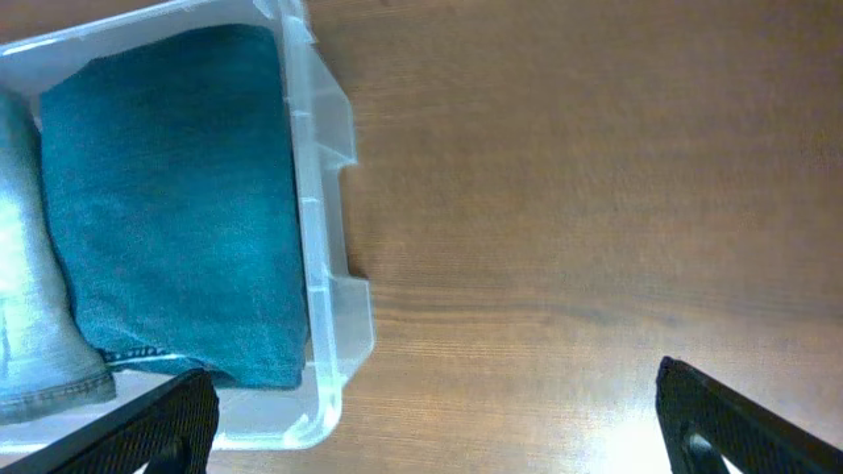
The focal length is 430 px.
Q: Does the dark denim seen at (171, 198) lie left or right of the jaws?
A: Left
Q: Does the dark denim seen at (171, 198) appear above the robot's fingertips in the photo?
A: Yes
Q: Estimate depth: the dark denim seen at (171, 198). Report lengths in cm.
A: Approx. 27.3 centimetres
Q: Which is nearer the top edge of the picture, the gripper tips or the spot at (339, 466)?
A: The gripper tips
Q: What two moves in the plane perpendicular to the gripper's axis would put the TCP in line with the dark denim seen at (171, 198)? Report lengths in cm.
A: Left by 15.9 centimetres, then down by 2.0 centimetres
